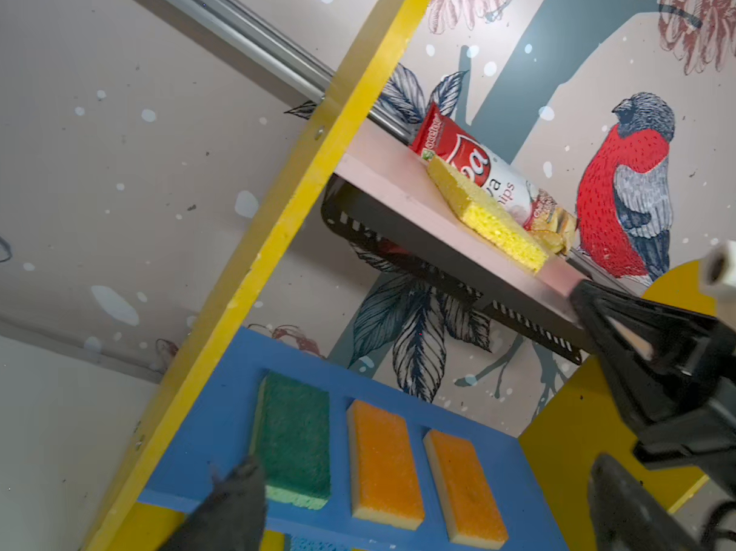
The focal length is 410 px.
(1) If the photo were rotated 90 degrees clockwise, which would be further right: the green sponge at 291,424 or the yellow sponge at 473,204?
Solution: the yellow sponge
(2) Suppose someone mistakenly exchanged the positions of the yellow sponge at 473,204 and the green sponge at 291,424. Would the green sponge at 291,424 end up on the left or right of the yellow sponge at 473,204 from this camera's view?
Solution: right
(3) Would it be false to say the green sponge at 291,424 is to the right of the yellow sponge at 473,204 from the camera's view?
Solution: yes
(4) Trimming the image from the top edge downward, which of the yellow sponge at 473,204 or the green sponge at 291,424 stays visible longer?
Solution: the green sponge
